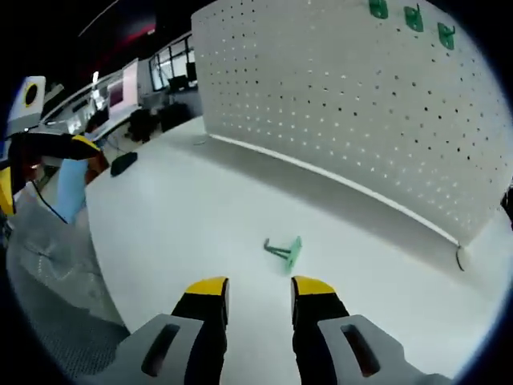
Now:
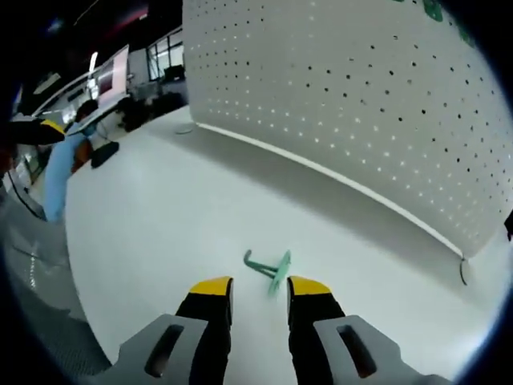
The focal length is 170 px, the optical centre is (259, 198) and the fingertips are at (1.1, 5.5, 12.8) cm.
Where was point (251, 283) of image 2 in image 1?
[269, 264]
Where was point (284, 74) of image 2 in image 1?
[290, 91]
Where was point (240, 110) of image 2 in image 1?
[251, 123]
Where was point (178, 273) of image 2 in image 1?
[199, 265]
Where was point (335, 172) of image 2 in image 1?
[335, 174]
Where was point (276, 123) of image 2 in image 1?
[283, 134]
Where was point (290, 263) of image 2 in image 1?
[301, 246]
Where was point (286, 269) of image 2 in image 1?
[298, 251]
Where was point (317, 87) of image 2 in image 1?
[316, 103]
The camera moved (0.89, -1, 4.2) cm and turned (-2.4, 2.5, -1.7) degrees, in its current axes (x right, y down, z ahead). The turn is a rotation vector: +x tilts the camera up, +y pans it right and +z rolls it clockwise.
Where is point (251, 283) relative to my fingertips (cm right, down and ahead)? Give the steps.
Match in image 1: (269, 264)
Lens distortion: too large to triangulate
Estimated depth ≈ 14.1 cm
Right of the camera ≈ -0.8 cm
Down from the camera ≈ 7.7 cm
Offset = (right, down, depth) - fingertips = (-0.8, 7.7, 14.1) - (1.1, 5.5, 12.8) = (-1.9, 2.2, 1.3) cm
Between the fingers? no
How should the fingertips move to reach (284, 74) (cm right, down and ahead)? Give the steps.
Match in image 1: (290, 91)
Lens distortion: too large to triangulate
Estimated depth ≈ 19.1 cm
Right of the camera ≈ 3.5 cm
Down from the camera ≈ -17.4 cm
Offset = (right, down, depth) - fingertips = (3.5, -17.4, 19.1) - (1.1, 5.5, 12.8) = (2.4, -22.9, 6.3) cm
Between the fingers? no
